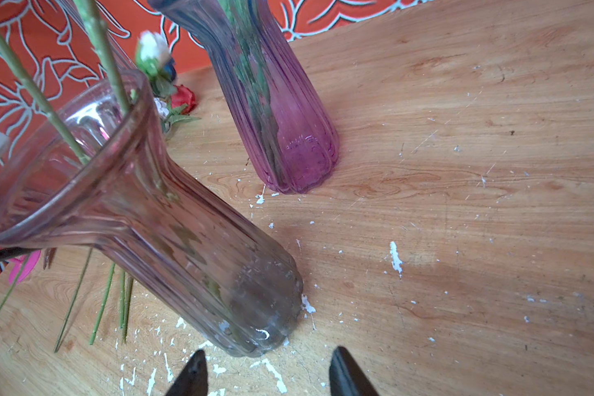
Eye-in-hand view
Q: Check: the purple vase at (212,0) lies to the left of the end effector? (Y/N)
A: Y
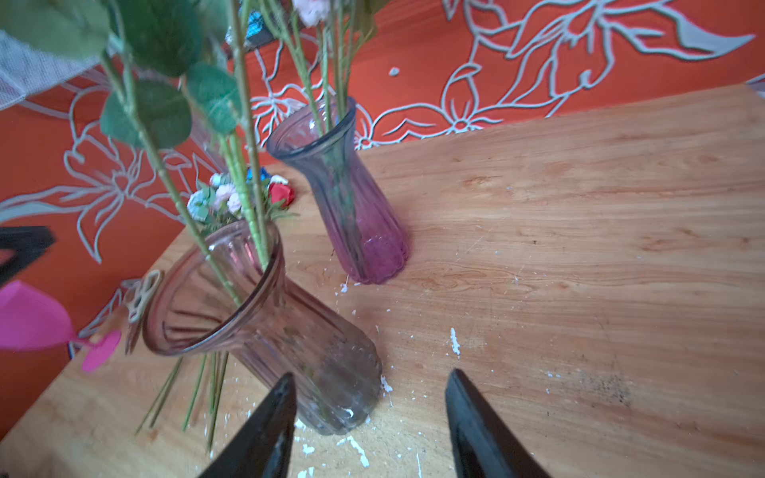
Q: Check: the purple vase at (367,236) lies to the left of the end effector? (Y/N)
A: Y
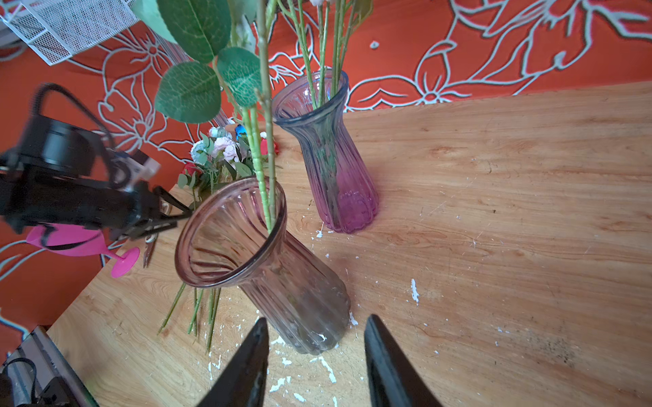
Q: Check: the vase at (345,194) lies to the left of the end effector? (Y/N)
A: N
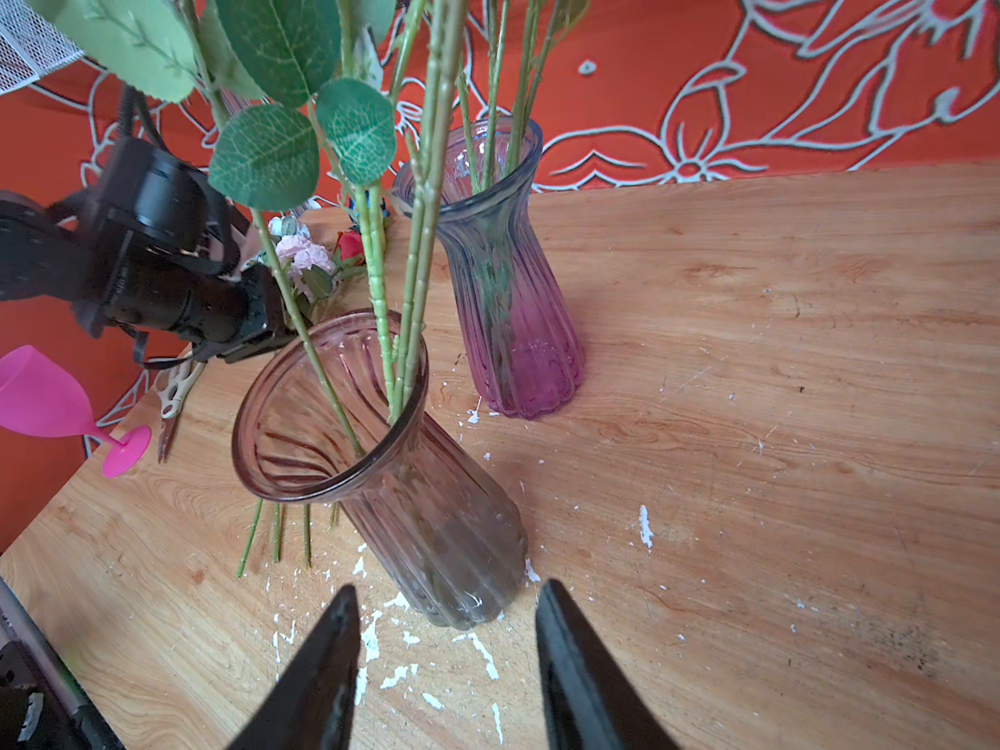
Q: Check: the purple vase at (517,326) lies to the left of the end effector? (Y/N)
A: N
